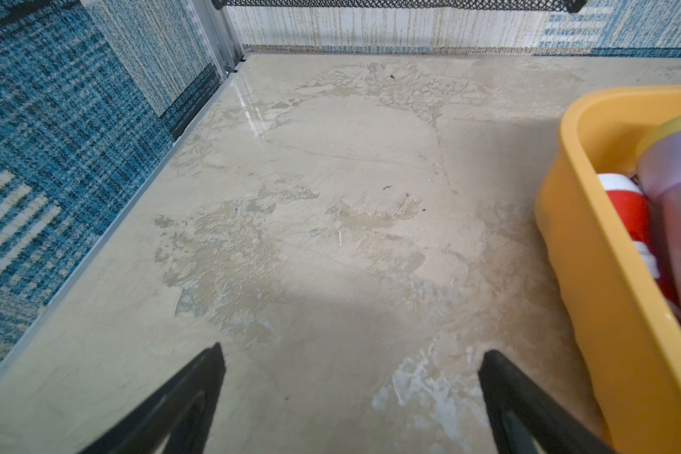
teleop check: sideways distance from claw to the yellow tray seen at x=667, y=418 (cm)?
9.7 cm to the right
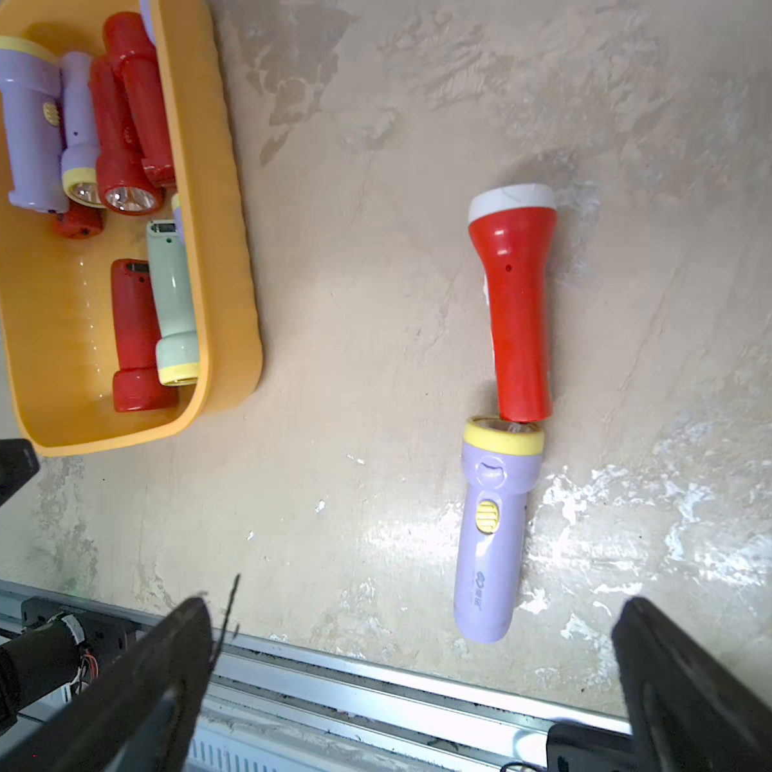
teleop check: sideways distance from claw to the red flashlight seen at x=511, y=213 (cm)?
4.6 cm to the right
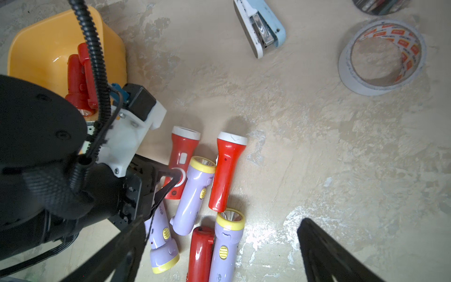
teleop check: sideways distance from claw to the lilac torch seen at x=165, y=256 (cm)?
9.7 cm to the left
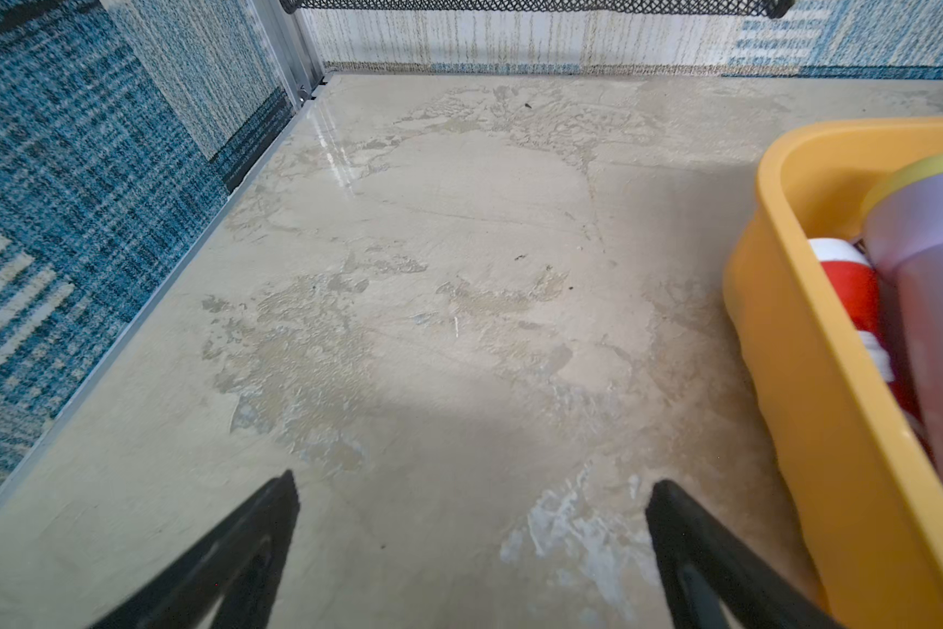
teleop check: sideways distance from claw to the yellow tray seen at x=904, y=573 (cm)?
9.8 cm to the right
